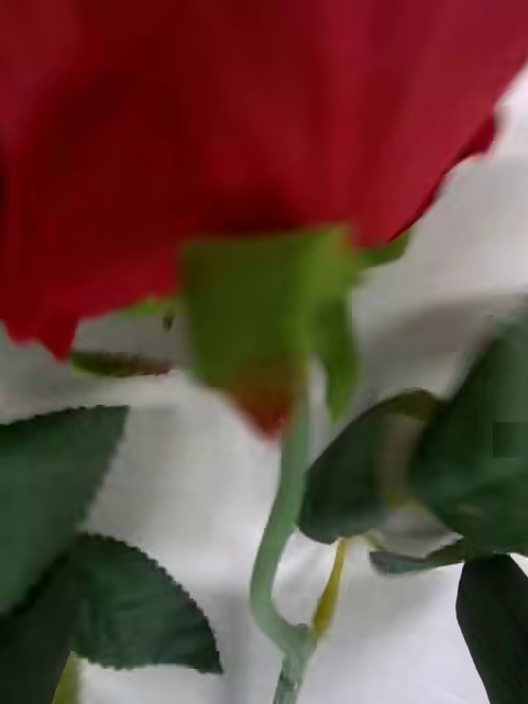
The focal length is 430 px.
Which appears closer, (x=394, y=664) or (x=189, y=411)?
(x=189, y=411)

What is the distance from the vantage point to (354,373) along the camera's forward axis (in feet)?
0.306

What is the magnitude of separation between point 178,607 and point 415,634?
0.204 ft

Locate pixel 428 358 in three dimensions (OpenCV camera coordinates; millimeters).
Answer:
(37, 1, 94)

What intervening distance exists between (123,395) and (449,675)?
115 mm

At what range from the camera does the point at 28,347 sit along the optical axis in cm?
8.8

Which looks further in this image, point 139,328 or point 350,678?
point 350,678

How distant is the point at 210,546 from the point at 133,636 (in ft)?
0.094

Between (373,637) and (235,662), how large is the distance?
37 millimetres

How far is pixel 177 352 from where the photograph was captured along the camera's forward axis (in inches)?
3.58

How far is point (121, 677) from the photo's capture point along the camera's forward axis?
11.0 centimetres

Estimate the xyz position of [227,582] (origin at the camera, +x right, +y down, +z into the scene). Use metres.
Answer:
(-0.008, 0.056, 0.105)

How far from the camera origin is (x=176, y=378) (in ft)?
0.302

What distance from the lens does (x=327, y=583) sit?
4.22 inches

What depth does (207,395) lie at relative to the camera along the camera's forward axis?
3.68 inches

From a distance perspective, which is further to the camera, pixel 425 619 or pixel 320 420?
pixel 425 619

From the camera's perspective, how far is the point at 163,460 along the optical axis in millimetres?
97

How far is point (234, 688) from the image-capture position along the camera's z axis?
11.4 cm

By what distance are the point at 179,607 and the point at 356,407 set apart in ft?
0.217

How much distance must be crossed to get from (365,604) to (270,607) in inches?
0.97

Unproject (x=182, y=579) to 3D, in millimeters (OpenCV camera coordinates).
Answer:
(-19, 55, 104)
